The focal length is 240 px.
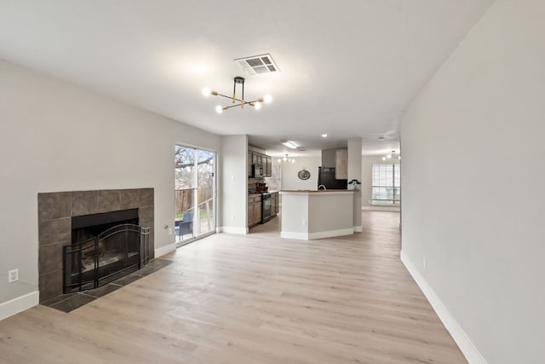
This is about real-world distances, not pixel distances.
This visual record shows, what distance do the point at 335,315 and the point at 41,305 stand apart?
3184 mm

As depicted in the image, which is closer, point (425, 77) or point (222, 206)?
point (425, 77)

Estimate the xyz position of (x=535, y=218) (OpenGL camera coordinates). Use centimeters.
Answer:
(132, -18, -122)

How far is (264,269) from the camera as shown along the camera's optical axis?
12.3 feet

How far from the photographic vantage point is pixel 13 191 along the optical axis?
8.09ft

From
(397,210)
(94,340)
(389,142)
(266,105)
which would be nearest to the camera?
(94,340)

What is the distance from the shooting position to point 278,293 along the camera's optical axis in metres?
2.96

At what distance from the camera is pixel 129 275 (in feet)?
11.5

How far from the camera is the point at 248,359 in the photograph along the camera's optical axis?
188cm

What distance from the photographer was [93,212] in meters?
3.26

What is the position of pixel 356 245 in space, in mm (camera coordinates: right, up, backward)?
(1807, -1358, -5203)

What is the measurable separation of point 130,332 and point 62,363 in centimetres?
47

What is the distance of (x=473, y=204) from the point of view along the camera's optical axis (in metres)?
1.79

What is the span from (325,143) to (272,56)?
564 cm

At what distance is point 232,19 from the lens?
1783 mm

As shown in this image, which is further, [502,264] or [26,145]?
[26,145]

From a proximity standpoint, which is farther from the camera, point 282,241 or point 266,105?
point 282,241

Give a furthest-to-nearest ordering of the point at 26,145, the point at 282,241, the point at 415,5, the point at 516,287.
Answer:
the point at 282,241 > the point at 26,145 > the point at 415,5 > the point at 516,287

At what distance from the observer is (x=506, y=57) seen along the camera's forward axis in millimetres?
1431

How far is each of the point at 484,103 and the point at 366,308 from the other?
2189mm

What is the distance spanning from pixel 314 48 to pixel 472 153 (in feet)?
5.03

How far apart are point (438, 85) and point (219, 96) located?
265cm

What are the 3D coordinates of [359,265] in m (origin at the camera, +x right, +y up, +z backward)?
(1.43, -1.37, -3.96)
